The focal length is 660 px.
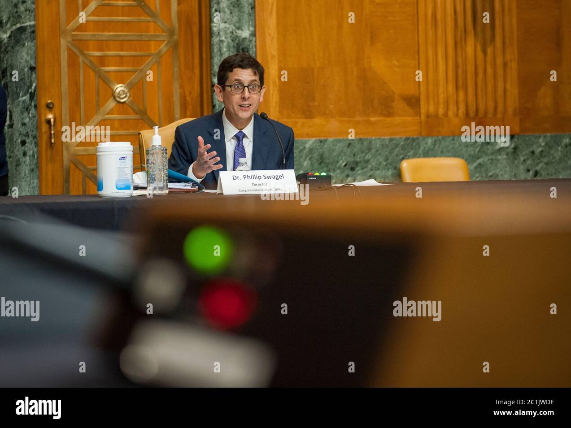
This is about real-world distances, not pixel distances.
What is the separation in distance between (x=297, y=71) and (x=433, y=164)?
1534mm

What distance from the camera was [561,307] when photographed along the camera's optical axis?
185 centimetres

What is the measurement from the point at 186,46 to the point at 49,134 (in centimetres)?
115

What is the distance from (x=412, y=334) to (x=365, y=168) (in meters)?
3.06

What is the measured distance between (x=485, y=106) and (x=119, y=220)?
3781 millimetres

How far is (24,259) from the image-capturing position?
1.67 meters

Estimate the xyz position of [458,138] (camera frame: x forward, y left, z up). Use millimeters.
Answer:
(4880, -1273, 557)

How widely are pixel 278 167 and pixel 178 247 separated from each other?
106 centimetres

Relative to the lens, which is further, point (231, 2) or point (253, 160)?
point (231, 2)

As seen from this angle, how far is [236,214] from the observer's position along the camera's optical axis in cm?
176

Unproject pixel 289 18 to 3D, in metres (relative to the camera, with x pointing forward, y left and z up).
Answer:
(4.65, -0.03, 1.37)

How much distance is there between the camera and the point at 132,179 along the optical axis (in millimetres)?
1850

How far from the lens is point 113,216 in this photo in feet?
5.61

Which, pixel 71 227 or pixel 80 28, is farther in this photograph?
pixel 80 28

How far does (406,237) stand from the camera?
1.81 metres

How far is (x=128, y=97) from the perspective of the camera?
472 centimetres

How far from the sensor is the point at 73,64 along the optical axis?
15.2 ft

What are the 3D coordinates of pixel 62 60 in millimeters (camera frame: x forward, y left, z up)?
(4592, 1546, 1065)

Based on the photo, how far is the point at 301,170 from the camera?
185 inches

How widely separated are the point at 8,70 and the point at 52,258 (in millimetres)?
3278

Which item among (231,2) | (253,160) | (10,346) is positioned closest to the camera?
(10,346)

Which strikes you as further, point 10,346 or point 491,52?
point 491,52

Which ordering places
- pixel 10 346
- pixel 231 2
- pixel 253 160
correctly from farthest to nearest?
pixel 231 2
pixel 253 160
pixel 10 346
